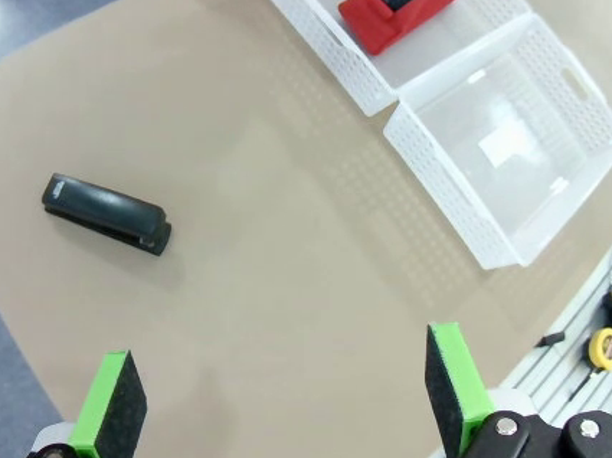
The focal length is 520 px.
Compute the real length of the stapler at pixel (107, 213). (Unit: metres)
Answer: Roughly 0.121 metres.
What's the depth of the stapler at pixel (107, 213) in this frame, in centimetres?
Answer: Roughly 43.3 centimetres from the viewpoint.
